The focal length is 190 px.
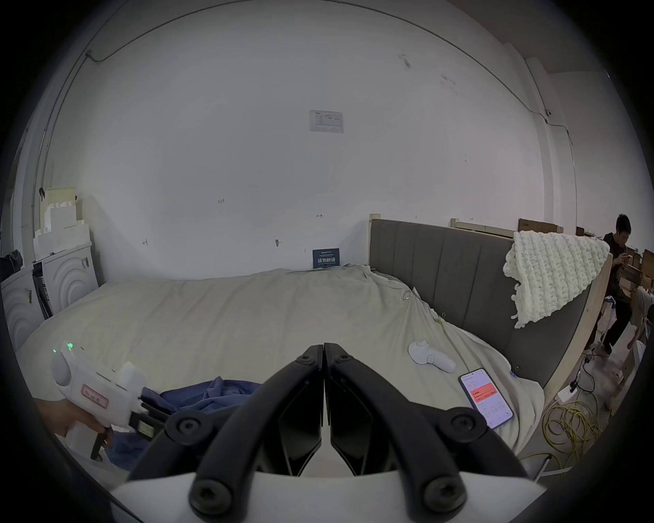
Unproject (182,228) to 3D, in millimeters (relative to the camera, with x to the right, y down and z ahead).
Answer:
(-931, -217, 1003)

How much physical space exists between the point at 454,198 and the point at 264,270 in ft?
5.367

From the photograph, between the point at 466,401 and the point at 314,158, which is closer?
the point at 466,401

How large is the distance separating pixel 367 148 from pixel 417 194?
20.04 inches

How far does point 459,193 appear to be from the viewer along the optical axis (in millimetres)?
1391

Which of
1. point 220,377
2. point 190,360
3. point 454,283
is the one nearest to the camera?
point 220,377

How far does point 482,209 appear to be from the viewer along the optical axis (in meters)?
1.507

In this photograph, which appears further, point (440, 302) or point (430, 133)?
point (430, 133)

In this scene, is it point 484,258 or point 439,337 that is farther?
point 439,337

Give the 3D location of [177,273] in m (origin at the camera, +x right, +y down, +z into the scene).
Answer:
(-1.019, 0.080, 1.055)

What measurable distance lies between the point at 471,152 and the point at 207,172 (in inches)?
86.85

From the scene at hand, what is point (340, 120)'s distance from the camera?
3.456ft

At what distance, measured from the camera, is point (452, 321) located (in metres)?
0.517

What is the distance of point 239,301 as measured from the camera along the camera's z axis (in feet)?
2.452

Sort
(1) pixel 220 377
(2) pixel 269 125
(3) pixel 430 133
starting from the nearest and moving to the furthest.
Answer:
(1) pixel 220 377, (2) pixel 269 125, (3) pixel 430 133

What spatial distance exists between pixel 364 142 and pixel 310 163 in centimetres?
40.8

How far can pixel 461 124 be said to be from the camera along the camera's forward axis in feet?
4.016

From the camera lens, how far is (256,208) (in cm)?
109.1

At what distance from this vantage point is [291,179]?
109.6cm

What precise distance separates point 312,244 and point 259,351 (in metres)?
0.842

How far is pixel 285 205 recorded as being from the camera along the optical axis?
44.41 inches

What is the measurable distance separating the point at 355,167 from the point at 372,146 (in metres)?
0.208

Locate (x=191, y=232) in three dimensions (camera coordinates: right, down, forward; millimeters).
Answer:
(-860, -188, 1025)
